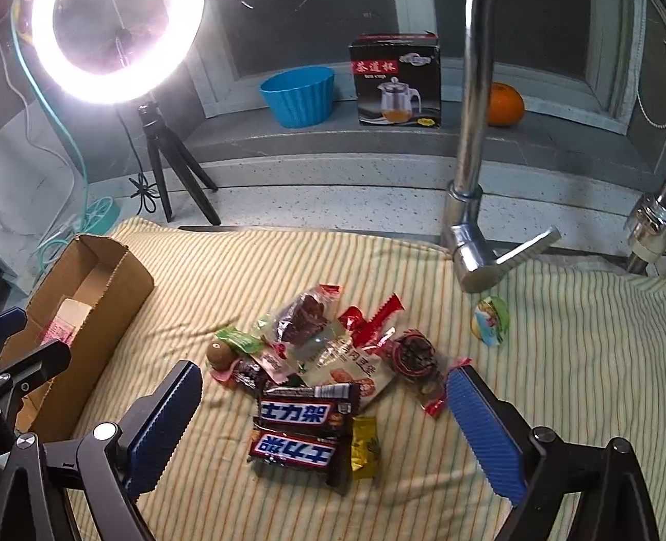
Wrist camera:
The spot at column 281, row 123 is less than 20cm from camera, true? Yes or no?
no

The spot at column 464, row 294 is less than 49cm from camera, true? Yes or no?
yes

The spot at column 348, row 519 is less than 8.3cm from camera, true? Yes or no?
no

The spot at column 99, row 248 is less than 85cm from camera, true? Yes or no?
yes

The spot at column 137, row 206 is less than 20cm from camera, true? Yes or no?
no

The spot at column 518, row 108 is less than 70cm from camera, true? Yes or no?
yes

